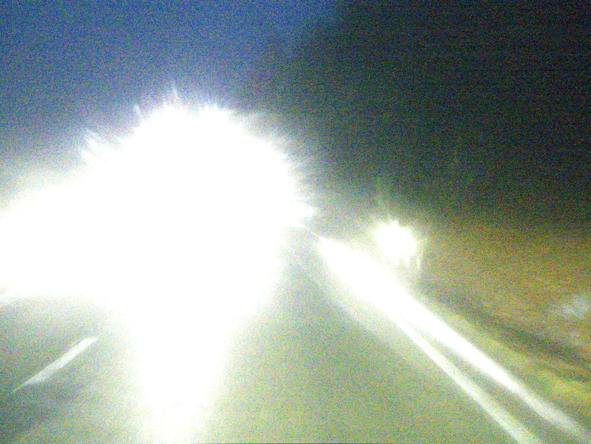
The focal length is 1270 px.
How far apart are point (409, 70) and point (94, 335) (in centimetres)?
3901

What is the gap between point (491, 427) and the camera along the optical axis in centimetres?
853

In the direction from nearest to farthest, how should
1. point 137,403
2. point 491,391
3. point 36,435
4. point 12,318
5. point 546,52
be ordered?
point 36,435 → point 137,403 → point 491,391 → point 12,318 → point 546,52

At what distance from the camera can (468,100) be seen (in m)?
42.4

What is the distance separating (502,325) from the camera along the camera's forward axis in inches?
566

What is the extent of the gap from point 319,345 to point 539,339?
2345 millimetres

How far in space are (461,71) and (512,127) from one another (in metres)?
7.30

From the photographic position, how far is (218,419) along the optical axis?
341 inches

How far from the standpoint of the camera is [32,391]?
10.00 meters

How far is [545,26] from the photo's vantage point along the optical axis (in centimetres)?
2808

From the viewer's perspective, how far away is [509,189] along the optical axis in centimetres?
3081

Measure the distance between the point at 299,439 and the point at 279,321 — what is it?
745 centimetres

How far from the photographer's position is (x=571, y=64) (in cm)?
2786

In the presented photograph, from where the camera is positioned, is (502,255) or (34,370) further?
(502,255)

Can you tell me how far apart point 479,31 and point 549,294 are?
19.7 m

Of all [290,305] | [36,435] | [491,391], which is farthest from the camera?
[290,305]

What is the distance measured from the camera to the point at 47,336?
13693 mm

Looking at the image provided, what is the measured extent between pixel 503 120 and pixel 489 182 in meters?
6.83

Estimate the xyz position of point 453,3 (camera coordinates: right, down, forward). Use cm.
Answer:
(454, -623, 3632)

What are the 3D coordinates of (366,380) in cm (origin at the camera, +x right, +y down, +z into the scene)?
(60, 132, 1064)

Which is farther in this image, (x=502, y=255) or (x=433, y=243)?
(x=433, y=243)

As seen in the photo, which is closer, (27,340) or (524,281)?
(27,340)

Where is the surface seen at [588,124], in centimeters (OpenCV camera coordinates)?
(638, -212, 2756)
